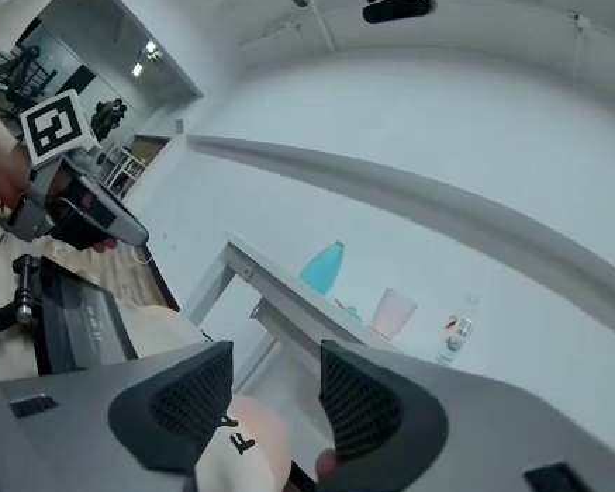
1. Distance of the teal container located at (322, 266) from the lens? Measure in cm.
52.2 cm.
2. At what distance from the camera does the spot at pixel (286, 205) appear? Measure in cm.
143.6 cm.
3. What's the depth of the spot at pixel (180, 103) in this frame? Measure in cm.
315.4 cm.
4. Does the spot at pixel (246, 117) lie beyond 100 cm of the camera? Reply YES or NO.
YES.
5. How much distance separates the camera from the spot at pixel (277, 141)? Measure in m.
1.548 m.
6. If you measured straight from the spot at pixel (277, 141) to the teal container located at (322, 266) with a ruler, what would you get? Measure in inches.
53.9 in.
